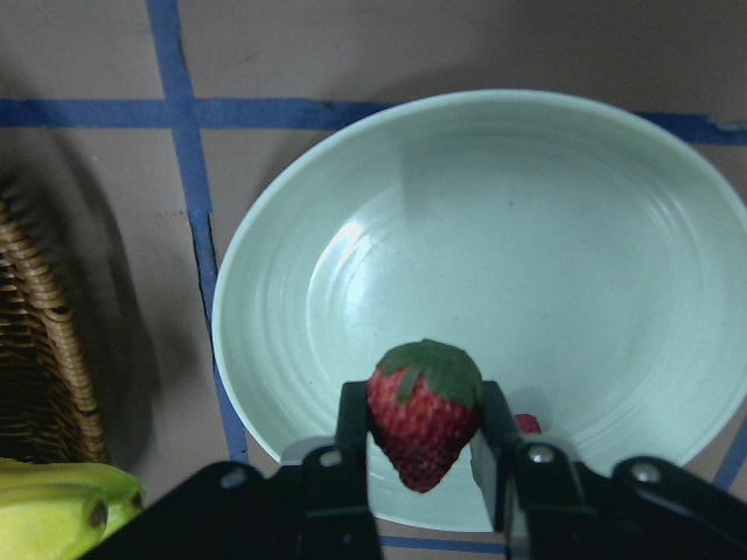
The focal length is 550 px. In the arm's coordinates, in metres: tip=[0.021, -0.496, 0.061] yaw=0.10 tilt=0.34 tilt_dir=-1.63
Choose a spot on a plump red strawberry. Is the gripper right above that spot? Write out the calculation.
Plump red strawberry: pixel (424, 390)
Where the gripper would land: (422, 410)
Offset right in the image ≈ 0.001 m
Offset up in the image ≈ 0.021 m
Image right, in the arm's axes = (cos(yaw), sin(yaw)) = (cos(0.10), sin(0.10)) = (0.995, 0.100)
Image up, in the arm's axes = (-sin(yaw), cos(yaw)) = (-0.100, 0.995)
Move = offset right × image right + offset up × image up = 0.001 × (0.995, 0.100) + 0.021 × (-0.100, 0.995) = (-0.001, 0.021) m
Goal = tip + move = (0.021, -0.496) + (-0.001, 0.021) = (0.020, -0.475) m
Length of the move = √((-0.001)² + 0.021²) = 0.021 m
Lined up (within 0.02 m)? 0.021 ≥ 0.02, so no
